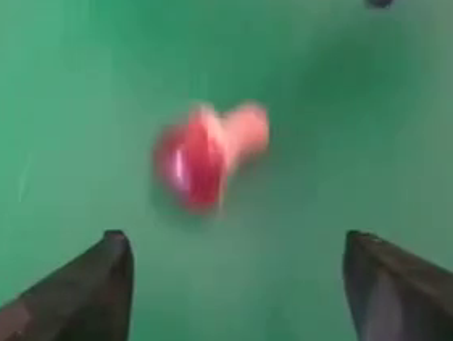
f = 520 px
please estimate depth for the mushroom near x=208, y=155 About 14.5 centimetres
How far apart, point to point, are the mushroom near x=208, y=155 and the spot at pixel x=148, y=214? About 2.5 centimetres
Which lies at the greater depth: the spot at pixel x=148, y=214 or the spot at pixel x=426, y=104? The spot at pixel x=426, y=104
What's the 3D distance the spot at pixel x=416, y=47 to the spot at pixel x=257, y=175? About 7.7 centimetres
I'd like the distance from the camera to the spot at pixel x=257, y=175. About 16.1 centimetres
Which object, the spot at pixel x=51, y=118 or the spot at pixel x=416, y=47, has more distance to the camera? The spot at pixel x=416, y=47
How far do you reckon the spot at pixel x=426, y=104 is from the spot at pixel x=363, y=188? About 4.0 centimetres
